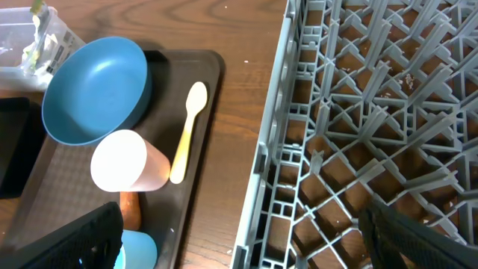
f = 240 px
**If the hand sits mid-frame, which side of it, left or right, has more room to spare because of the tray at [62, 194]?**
right

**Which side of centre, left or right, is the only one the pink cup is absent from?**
right

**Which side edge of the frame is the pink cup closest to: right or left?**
left

